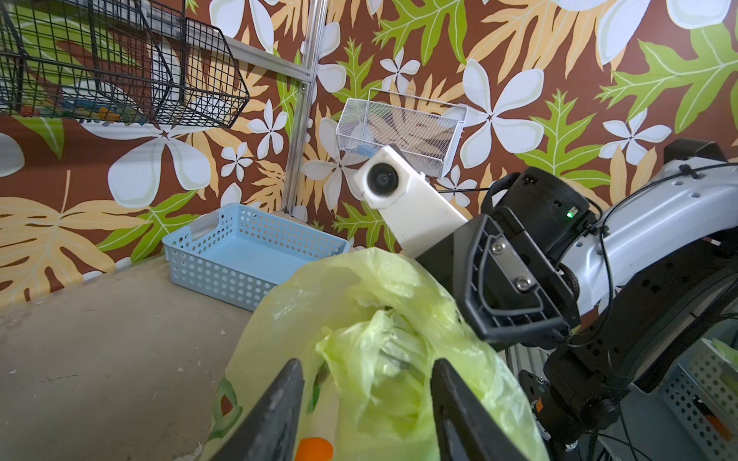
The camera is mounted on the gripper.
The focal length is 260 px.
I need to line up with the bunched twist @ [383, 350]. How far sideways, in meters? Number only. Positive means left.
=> -0.007
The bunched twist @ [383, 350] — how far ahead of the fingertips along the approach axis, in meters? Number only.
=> 0.010
